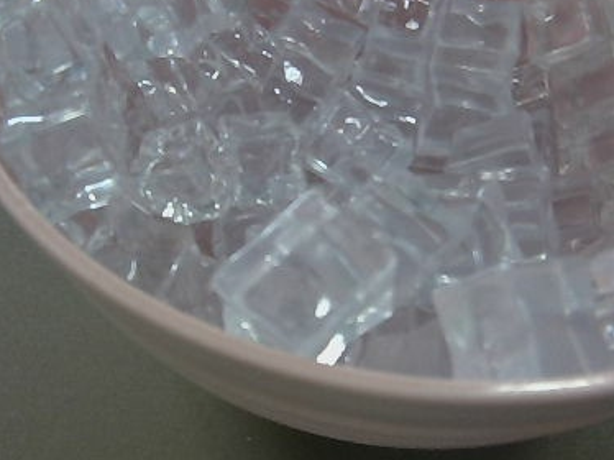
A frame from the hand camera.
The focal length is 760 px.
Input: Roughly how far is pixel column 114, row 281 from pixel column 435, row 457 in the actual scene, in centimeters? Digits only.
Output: 11.7
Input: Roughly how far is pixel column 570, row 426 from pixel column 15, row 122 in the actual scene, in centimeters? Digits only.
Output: 11.9
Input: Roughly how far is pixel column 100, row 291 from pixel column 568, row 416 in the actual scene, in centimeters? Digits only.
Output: 8.0
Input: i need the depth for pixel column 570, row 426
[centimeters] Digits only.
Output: 13.7
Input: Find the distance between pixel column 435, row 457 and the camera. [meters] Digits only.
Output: 0.203
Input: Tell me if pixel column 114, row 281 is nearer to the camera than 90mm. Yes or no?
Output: no
